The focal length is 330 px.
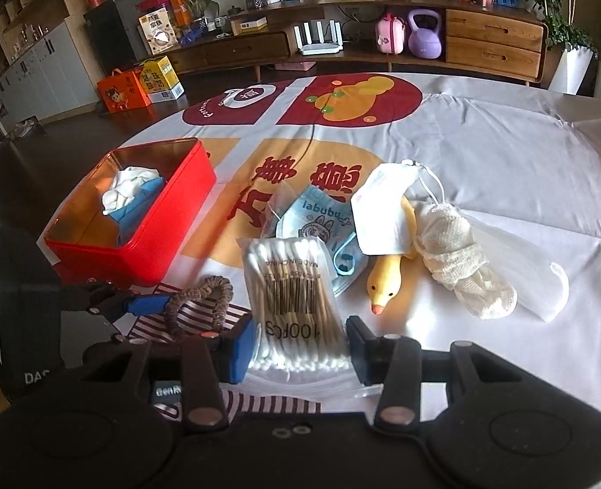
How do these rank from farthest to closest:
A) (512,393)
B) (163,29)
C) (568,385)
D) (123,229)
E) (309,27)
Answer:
(163,29), (309,27), (123,229), (568,385), (512,393)

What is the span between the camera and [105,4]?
5.027ft

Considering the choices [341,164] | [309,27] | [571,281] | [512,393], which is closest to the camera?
[512,393]

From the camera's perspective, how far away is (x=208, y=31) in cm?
179.6

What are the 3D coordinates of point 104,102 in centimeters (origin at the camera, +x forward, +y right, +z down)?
(223.8, -167.2, -120.8)

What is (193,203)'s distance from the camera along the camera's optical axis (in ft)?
1.221

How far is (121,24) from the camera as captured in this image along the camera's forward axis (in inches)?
65.31

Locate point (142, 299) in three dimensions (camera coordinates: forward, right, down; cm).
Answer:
(25.4, -13.5, 4.7)

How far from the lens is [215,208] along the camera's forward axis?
0.382 metres

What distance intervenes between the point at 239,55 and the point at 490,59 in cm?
141.6

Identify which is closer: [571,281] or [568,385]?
[568,385]

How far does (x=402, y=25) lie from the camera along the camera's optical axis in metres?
1.327

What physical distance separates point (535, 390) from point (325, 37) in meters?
2.014

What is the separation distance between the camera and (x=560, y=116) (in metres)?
0.399

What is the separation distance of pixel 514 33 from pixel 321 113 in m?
1.382

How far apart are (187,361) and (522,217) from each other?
0.346 meters

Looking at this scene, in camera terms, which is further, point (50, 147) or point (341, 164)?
point (50, 147)

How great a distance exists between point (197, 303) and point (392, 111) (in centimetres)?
39.1

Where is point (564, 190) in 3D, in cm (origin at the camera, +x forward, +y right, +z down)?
(30.1, 32.5, -6.7)

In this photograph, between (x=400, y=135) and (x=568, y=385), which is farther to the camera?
(x=400, y=135)

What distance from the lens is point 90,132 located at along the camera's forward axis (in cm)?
208.9

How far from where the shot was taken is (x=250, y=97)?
57.9 cm

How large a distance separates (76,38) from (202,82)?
1.359 m
